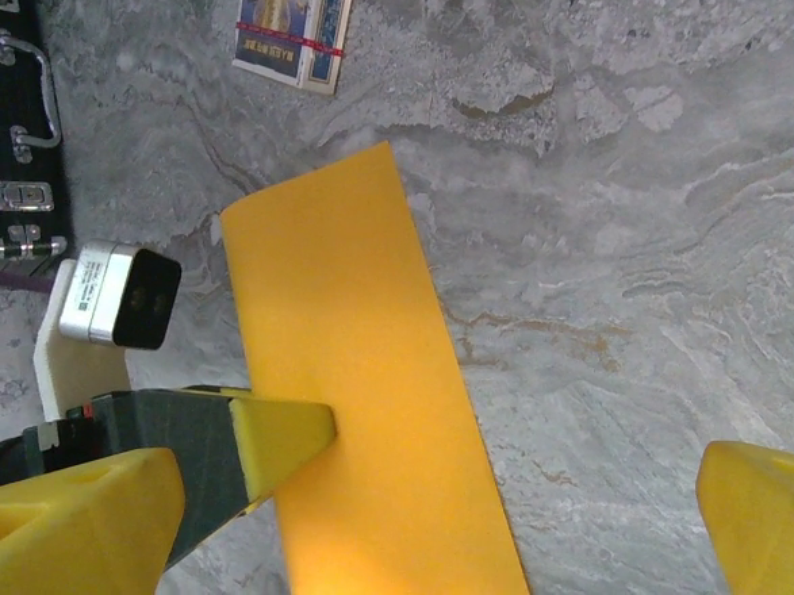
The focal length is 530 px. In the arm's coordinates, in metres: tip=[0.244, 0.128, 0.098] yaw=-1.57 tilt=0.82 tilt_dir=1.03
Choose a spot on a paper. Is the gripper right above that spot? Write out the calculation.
Paper: at (359, 392)
Going straight down, the gripper lands at: (634, 376)
Offset right in the picture ~ -0.116 m
Offset up in the picture ~ -0.024 m
Picture right, in the arm's axes = (cos(yaw), sin(yaw)) = (cos(-1.57), sin(-1.57)) = (0.001, -1.000)
Picture up, in the arm's axes = (-sin(yaw), cos(yaw)) = (1.000, 0.001)
Move = offset right * picture right + offset up * picture up = -0.116 * (0.001, -1.000) + (-0.024) * (1.000, 0.001) = (-0.024, 0.116) m
Goal = tip + move = (0.244, 0.128) + (-0.024, 0.116) = (0.220, 0.244) m
Length of the move = sqrt((-0.024)**2 + 0.116**2) = 0.118 m
Lined up (within 0.02 m)? 0.118 >= 0.02, so no
